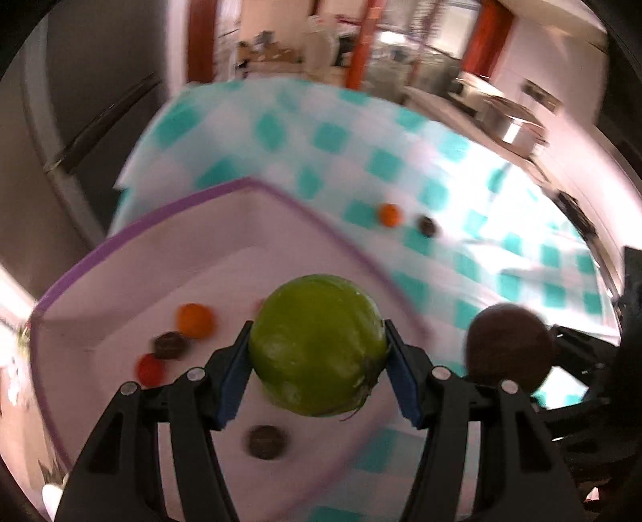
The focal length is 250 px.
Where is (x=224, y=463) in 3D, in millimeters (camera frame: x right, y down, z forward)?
(-99, 206, 180)

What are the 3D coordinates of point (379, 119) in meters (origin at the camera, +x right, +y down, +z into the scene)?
(0.113, -0.274, 0.400)

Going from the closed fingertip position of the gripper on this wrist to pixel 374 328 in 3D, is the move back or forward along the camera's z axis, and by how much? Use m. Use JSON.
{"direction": "back", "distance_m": 0.036}

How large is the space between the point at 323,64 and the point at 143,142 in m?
2.117

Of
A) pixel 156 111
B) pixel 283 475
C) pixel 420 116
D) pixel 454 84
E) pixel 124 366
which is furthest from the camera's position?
pixel 454 84

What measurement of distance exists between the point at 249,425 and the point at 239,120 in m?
0.357

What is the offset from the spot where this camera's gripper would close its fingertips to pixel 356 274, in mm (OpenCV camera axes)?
(35, -26, 101)

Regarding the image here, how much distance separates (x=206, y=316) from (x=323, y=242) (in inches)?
5.90

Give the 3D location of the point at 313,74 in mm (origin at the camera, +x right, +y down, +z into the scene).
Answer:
(-60, -1758, 1789)

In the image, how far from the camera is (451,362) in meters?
0.296

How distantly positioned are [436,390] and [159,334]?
294 mm

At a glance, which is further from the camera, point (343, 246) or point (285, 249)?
point (285, 249)

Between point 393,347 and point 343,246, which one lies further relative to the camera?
point 343,246

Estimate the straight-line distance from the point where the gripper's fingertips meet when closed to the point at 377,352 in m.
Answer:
0.046

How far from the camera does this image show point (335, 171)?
1.413 feet

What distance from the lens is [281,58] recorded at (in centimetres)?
336.8

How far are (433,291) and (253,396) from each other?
301 millimetres

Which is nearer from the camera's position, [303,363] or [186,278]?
[303,363]

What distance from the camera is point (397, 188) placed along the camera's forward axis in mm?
437

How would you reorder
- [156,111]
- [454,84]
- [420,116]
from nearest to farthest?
[420,116] → [156,111] → [454,84]

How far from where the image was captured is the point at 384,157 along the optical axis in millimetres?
422

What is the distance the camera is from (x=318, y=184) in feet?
1.392

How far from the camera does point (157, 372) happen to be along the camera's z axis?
0.202m

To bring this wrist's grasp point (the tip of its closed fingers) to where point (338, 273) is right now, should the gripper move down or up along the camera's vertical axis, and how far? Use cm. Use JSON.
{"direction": "up", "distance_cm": 2.6}

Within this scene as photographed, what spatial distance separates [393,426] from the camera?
9.30 inches

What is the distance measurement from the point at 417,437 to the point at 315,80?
97.14 inches

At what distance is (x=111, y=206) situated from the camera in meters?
0.445
